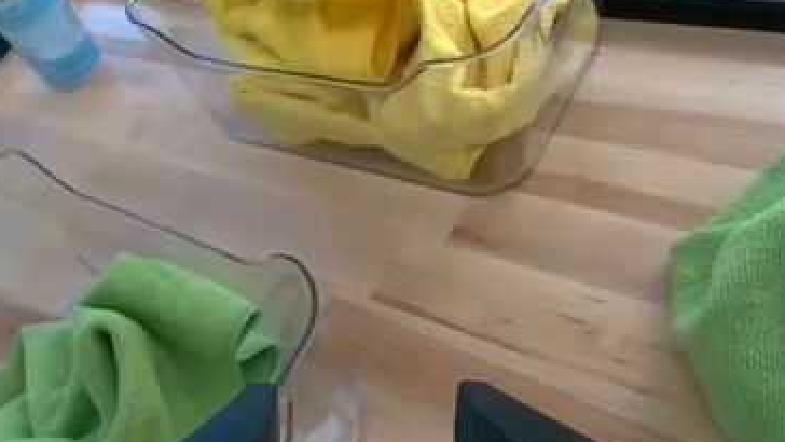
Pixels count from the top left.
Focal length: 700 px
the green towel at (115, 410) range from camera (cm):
31.0
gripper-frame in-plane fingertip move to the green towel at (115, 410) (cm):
left by 9.7, then down by 10.2
